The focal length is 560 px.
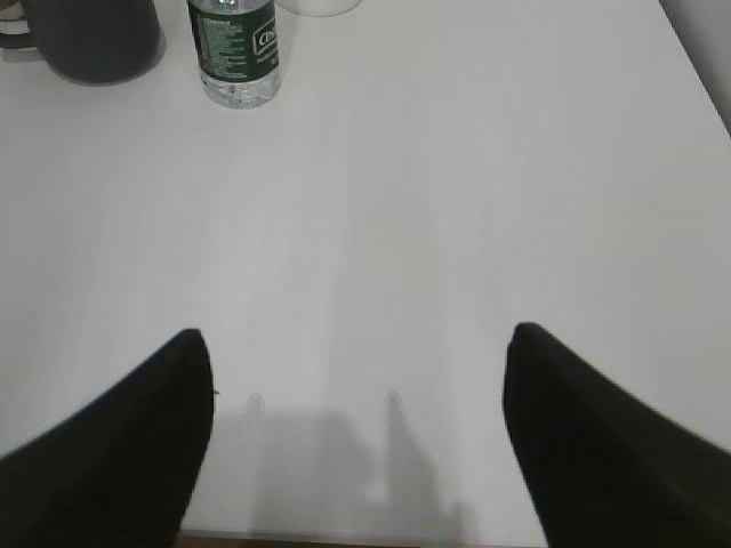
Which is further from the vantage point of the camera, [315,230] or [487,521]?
[315,230]

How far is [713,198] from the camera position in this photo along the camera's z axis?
0.384 metres

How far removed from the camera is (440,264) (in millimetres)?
340

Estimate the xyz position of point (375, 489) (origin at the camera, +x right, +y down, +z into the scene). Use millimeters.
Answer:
(3, 111, 266)

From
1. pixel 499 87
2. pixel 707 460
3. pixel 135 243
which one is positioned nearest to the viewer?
pixel 707 460

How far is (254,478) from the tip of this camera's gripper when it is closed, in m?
0.173

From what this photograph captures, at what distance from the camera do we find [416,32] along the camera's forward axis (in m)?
0.478

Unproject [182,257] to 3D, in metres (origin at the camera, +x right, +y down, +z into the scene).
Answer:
(-0.110, 0.002, 0.332)

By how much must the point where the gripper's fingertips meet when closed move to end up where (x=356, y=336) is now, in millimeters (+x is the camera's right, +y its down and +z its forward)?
(-5, 20, 189)

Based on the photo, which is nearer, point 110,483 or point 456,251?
point 110,483

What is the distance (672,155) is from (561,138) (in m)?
0.079

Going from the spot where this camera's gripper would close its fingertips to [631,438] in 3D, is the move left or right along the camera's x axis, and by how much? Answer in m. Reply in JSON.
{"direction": "right", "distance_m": 0.037}

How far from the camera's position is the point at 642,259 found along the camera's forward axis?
351 millimetres

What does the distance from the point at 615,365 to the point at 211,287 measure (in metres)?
0.230

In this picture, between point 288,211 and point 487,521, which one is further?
point 288,211

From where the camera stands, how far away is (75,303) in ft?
1.022

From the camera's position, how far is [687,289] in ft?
1.118

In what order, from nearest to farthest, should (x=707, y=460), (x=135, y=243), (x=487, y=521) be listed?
(x=707, y=460), (x=487, y=521), (x=135, y=243)

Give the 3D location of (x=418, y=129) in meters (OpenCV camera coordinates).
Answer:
(0.037, -0.090, 0.407)

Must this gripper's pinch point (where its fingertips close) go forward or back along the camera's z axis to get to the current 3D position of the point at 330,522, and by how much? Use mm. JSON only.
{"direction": "forward", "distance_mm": 136}

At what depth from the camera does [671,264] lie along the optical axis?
0.350m

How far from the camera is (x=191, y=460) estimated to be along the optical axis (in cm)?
10.8

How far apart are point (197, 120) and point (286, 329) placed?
0.589 ft

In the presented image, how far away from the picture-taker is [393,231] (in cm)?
35.3

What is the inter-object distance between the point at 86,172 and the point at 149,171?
0.128 ft

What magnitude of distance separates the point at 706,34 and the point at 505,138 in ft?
0.778

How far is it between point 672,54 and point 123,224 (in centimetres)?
44.9
